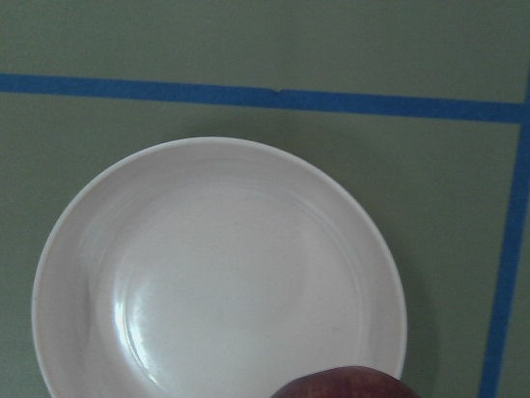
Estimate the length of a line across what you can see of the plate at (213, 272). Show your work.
Physical size: about 20.8 cm
Opposite edges: (44, 376), (366, 214)
Size in the image = sqrt((366 - 44)^2 + (376 - 214)^2) = 360 px
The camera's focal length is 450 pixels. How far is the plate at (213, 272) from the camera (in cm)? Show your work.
Distance = focal length * physical size / size in the image = 450 * 20.8 / 360 = 26.0 cm
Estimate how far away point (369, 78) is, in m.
0.245
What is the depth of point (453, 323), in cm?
26.1
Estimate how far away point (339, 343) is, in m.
0.261
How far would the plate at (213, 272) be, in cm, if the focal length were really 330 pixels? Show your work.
Distance = focal length * physical size / size in the image = 330 * 20.8 / 360 = 19.1 cm
